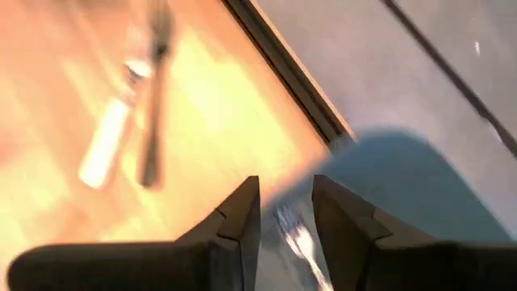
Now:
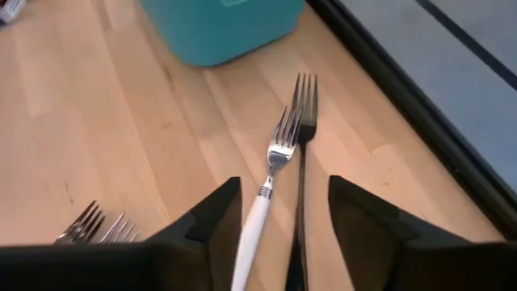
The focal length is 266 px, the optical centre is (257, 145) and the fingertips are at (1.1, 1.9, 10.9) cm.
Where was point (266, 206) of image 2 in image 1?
[127, 114]
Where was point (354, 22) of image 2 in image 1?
out of view
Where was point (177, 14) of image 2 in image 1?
out of view
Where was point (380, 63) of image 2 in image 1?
out of view
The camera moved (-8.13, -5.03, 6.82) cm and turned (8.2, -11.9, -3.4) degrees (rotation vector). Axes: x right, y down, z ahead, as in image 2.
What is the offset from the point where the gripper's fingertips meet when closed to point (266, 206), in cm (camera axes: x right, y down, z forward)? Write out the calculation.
In image 1: (127, 114)
Lens distortion: small
Without the rotation = (127, 114) rotated by (-8.2, 11.9, 3.4) degrees = (191, 148)
Shift in x = 191 - 266 = -75 px
Pixels from centre = 191 - 257 = -66 px
Depth = (focal length * move right - pixels from centre * move ahead) / shift = (266 * (-8.13) - (-66) * 6.82) / (-75) = (-2162.58 - (-450.12)) / (-75) = -1712.46 / (-75) = 22.8 cm
Right of the camera = (x - centre x) * depth / focal length = (266 - 257) * 22.8 / 266 = 0.8 cm
Down from the camera = (y - centre y) * depth / focal length = (206 - 145) * 22.8 / 266 = 5.2 cm
Offset = (right, down, depth) - fingertips = (0.8, 5.2, 22.8) - (1.1, 1.9, 10.9) = (-0.3, 3.3, 11.9) cm
Is that point where the fingertips would close? no
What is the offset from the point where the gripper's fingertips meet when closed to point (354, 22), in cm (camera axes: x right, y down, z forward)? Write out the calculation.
In image 1: out of view, so can't triangulate
Estimated depth ≈ 28.3 cm
Right of the camera ≈ 10.4 cm
Down from the camera ≈ -13.3 cm
Offset = (right, down, depth) - fingertips = (10.4, -13.3, 28.3) - (1.1, 1.9, 10.9) = (9.3, -15.2, 17.4) cm
Is that point where the fingertips would close? no
